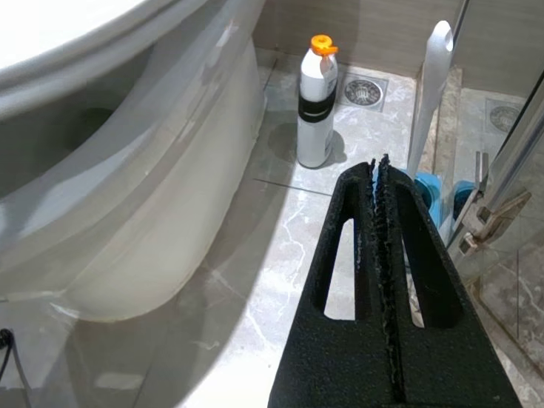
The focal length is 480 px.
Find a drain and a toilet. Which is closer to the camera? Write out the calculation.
Drain: pixel (361, 92), depth ≈ 90.7 cm
Toilet: pixel (55, 123), depth ≈ 60.0 cm
Depths: 60.0 < 90.7
Closer: toilet
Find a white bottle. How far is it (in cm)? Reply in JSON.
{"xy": [318, 66], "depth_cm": 65.0}
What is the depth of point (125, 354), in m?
0.612
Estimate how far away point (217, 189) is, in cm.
67.9
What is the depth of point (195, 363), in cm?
60.8
